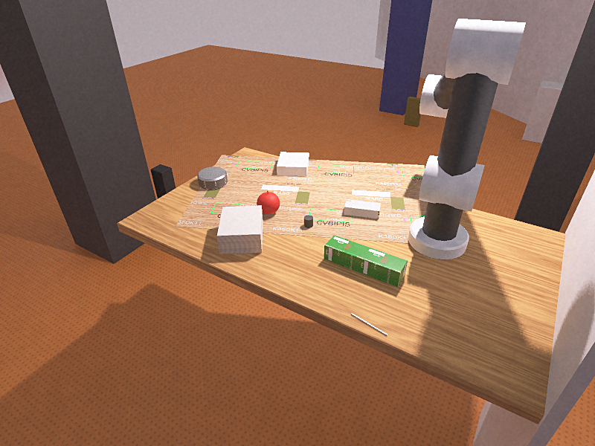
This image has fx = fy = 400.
spatial distance point (458, 240) to the box seen at (362, 209): 0.24 m
d_depth(point (23, 383), the box seen at (362, 209)): 0.55 m
sensor-to-point (332, 344) distance: 1.72 m
point (523, 218) compared to point (458, 240), nearer: point (458, 240)
point (352, 243) observed depth: 0.89 m
dist point (332, 344) to point (290, 167): 0.87 m
